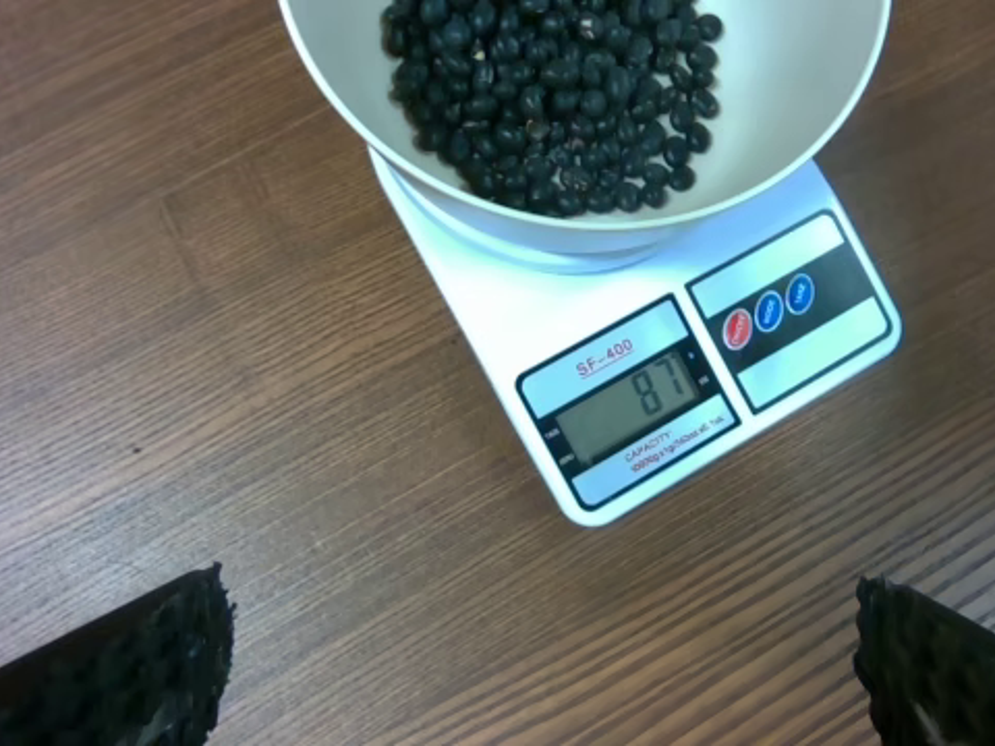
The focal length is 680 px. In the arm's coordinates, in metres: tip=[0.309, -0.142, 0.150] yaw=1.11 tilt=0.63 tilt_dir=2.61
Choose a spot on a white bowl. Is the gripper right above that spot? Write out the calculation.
White bowl: pixel (579, 115)
Spot straight below the gripper: (533, 536)
Gap right in the picture ≈ 0.012 m
Gap up in the picture ≈ 0.141 m
Picture right, in the arm's axes = (cos(yaw), sin(yaw)) = (cos(1.11), sin(1.11)) = (0.445, 0.896)
Picture up, in the arm's axes = (-sin(yaw), cos(yaw)) = (-0.896, 0.445)
Move = gap right × picture right + gap up × picture up = 0.012 × (0.445, 0.896) + 0.141 × (-0.896, 0.445) = (-0.121, 0.073) m
Target = tip + move = (0.309, -0.142) + (-0.121, 0.073) = (0.188, -0.069) m
Length of the move = √((-0.121)² + 0.073²) = 0.141 m
Lined up (within 0.02 m)? 0.141 ≥ 0.02, so no
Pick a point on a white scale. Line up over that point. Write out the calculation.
White scale: pixel (712, 384)
Spot straight below the gripper: (533, 536)
Gap right in the picture ≈ 0.065 m
Gap up in the picture ≈ 0.057 m
Picture right, in the arm's axes = (cos(yaw), sin(yaw)) = (cos(1.11), sin(1.11)) = (0.445, 0.896)
Picture up, in the arm's axes = (-sin(yaw), cos(yaw)) = (-0.896, 0.445)
Move = gap right × picture right + gap up × picture up = 0.065 × (0.445, 0.896) + 0.057 × (-0.896, 0.445) = (-0.022, 0.084) m
Target = tip + move = (0.309, -0.142) + (-0.022, 0.084) = (0.287, -0.058) m
Length of the move = √((-0.022)² + 0.084²) = 0.087 m
Already lined up (within 0.02 m)? 0.087 ≥ 0.02, so no
